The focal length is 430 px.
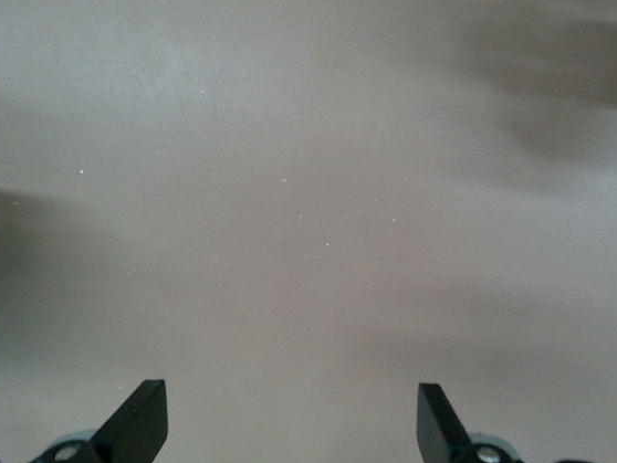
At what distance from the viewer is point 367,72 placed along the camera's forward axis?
1.721 ft

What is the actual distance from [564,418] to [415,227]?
35.0 centimetres

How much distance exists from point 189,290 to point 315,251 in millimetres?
180

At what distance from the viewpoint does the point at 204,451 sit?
2.057 ft

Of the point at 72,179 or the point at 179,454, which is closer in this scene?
the point at 72,179

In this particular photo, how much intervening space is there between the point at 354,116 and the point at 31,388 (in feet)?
1.965

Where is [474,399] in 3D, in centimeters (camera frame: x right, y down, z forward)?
(23.3, 23.6, 58.5)

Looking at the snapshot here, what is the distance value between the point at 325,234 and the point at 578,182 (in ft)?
1.080

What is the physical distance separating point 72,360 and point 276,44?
51.8 cm

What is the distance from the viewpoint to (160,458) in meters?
0.634

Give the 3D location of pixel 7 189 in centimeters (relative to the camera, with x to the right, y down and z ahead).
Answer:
(-40.1, -5.6, 58.0)

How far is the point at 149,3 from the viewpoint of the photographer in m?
0.529

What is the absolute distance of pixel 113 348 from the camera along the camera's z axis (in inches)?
23.97

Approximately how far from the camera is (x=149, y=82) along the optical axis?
545 millimetres

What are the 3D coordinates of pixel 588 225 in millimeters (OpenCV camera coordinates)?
(362, -7, 536)

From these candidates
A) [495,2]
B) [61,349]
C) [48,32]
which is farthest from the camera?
[61,349]

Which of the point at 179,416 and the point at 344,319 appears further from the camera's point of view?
the point at 179,416

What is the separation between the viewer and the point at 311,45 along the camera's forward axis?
1.720ft

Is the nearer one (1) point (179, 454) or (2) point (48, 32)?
(2) point (48, 32)

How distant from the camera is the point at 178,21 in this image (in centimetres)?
53.0

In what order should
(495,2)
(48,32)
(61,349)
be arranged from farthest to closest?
(61,349) → (48,32) → (495,2)

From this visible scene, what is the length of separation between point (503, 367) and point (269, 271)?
1.142 ft

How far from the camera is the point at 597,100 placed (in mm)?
510
